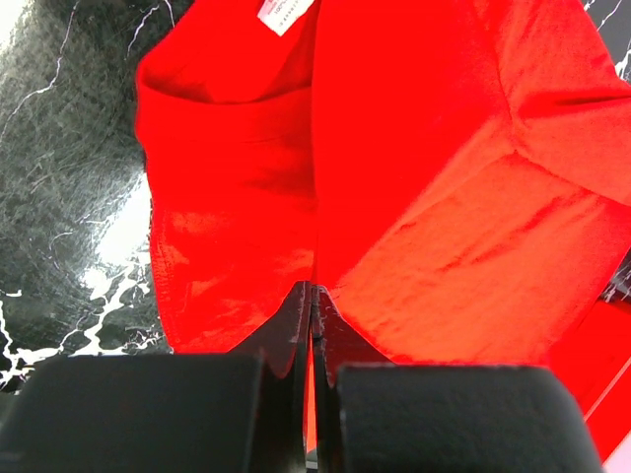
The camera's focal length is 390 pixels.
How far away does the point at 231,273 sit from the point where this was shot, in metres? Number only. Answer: 0.252
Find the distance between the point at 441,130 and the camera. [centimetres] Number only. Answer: 26.6
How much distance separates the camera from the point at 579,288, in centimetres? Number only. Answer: 50.3
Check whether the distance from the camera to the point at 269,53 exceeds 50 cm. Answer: no
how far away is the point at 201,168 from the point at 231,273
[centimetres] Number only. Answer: 7.5
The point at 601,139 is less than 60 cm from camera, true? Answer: yes
